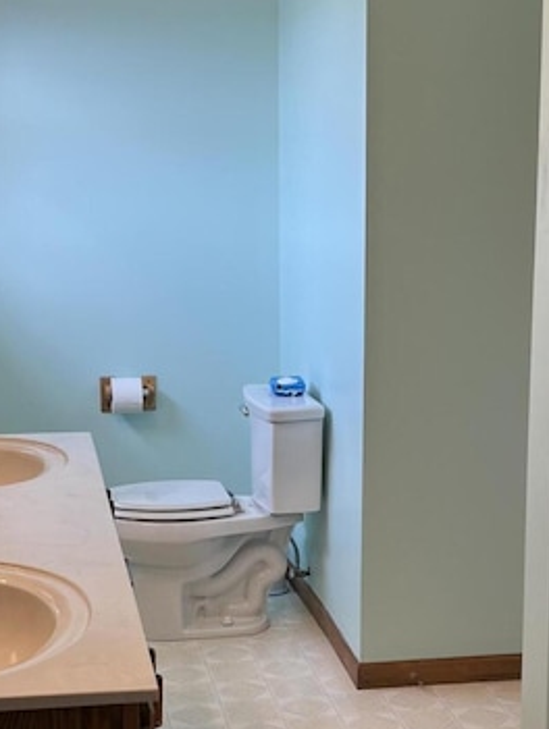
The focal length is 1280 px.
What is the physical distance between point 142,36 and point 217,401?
132 cm

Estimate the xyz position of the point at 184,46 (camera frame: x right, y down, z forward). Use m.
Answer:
(-0.32, -1.11, 4.53)

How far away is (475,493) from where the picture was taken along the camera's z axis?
369 cm

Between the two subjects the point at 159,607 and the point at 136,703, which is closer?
the point at 136,703

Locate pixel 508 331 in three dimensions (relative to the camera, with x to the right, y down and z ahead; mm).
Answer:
(663, -93, 3640)

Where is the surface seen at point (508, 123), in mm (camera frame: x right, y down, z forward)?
(644, -662, 3558)

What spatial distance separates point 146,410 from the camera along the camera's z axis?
15.2ft

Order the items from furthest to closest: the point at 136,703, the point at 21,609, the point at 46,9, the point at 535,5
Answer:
the point at 46,9, the point at 535,5, the point at 21,609, the point at 136,703

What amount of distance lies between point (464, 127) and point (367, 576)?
50.6 inches

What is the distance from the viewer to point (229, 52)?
4.57 m

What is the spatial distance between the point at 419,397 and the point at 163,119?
61.2 inches

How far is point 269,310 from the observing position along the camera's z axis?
4.72 m

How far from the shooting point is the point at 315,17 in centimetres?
408

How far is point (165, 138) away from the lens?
4.57 m

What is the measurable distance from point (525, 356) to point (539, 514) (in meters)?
1.59

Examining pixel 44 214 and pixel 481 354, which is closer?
pixel 481 354

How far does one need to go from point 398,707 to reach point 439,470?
677 millimetres

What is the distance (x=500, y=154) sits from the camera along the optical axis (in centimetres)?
357

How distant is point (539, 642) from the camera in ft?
6.97

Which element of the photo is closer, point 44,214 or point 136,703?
point 136,703

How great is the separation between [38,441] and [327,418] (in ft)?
4.12

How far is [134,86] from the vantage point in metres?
4.53

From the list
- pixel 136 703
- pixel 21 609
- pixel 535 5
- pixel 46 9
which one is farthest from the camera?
pixel 46 9
